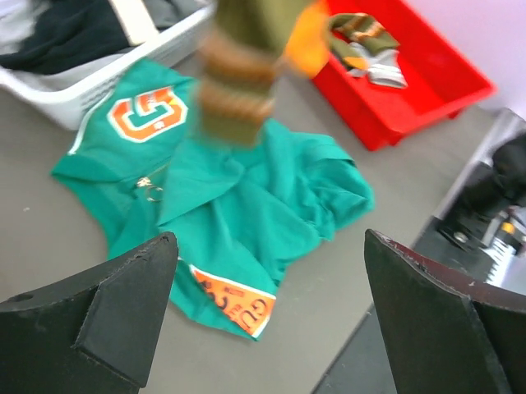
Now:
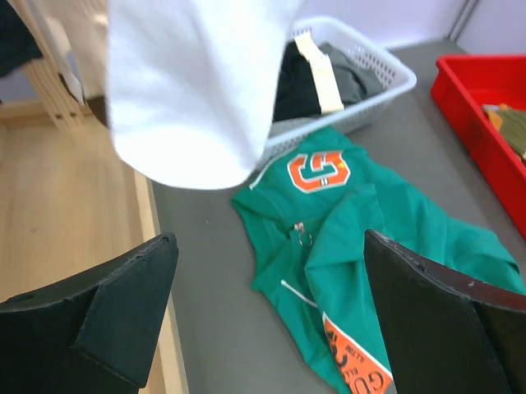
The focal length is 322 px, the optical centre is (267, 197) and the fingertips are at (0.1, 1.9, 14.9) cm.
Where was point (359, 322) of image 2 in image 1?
[229, 261]
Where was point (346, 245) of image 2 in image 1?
[197, 188]
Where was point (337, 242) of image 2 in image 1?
[186, 187]
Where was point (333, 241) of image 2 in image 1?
[182, 188]
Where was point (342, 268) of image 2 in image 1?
[199, 212]
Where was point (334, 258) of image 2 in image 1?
[187, 205]
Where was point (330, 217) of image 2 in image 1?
[173, 163]
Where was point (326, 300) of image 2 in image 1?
[190, 250]
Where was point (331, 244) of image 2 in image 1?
[181, 191]
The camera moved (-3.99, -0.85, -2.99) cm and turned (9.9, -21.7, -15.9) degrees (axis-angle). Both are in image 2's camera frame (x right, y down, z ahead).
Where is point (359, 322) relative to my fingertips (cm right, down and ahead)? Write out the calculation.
Match in image 1: (229, 261)
Lens distortion: small
Corrected for the turn = (229, 261) rotated by (-9.9, 21.7, 15.9) degrees = (327, 327)
Parallax in x = 327 - 359 = -32 px
Pixels from centre = 327 - 267 = 60 px
Depth = (focal length · move right - pixels from centre · move ahead) / parallax = (322 · (-3.99) - 60 · (-2.99)) / (-32) = (-1284.78 - (-179.4)) / (-32) = -1105.38 / (-32) = 34.5 cm
Right of the camera ≈ 9.9 cm
Down from the camera ≈ 13.5 cm
Offset = (right, down, depth) - fingertips = (9.9, 13.5, 34.5) - (0.1, 1.9, 14.9) = (9.8, 11.6, 19.6) cm
If I closed now, would that point be between the fingertips? no
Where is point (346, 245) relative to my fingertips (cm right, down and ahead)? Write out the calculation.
Match in image 1: (197, 188)
Lens distortion: small
Corrected for the turn = (197, 188) rotated by (-9.9, 21.7, 15.9) degrees = (316, 242)
Parallax in x = 316 - 346 = -30 px
Pixels from centre = 316 - 267 = 49 px
Depth = (focal length · move right - pixels from centre · move ahead) / parallax = (322 · (-3.99) - 49 · (-2.99)) / (-30) = (-1284.78 - (-146.51)) / (-30) = -1138.27 / (-30) = 37.9 cm
Right of the camera = (x - centre x) · depth / focal length = (346 - 267) · 37.9 / 322 = 9.3 cm
Down from the camera = (y - centre y) · depth / focal length = (245 - 197) · 37.9 / 322 = 5.6 cm
Offset = (right, down, depth) - fingertips = (9.3, 5.6, 37.9) - (0.1, 1.9, 14.9) = (9.2, 3.7, 23.0) cm
If I closed now, would that point be between the fingertips? no
